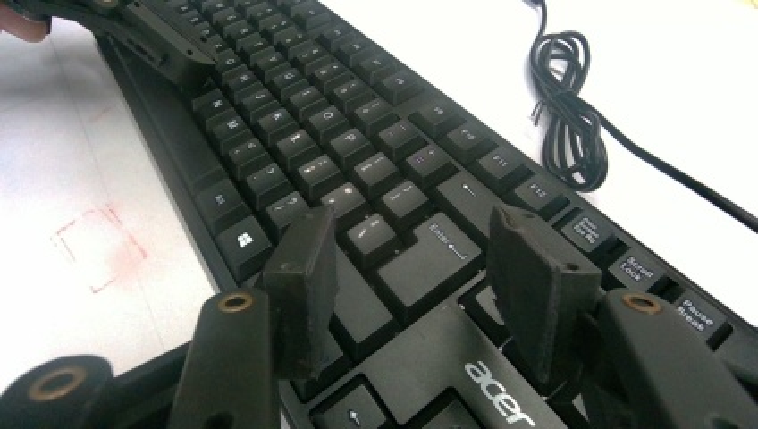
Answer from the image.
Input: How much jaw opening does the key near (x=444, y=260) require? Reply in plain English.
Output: That'd be about 1.9 cm.
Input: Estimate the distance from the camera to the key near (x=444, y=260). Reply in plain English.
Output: Close to 13.2 cm.
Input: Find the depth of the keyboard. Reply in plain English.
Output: Maybe 17.3 cm.
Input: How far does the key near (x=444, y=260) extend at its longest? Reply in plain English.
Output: About 3.6 cm.
